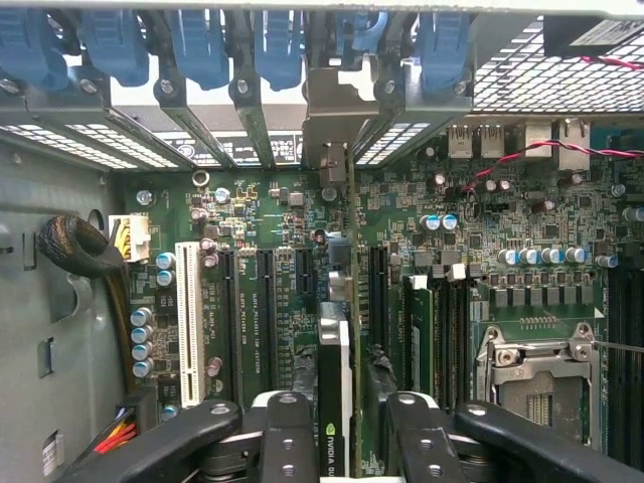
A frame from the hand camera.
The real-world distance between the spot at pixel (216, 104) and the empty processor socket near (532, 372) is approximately 8.7 inches.
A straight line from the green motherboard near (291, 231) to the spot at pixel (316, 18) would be 5.2 inches long.
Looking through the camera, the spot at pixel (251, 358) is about 8.6 inches away.
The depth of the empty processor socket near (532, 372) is 8.9 inches.
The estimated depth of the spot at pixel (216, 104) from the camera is 4.4 inches.
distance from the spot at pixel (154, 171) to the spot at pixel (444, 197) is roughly 6.3 inches
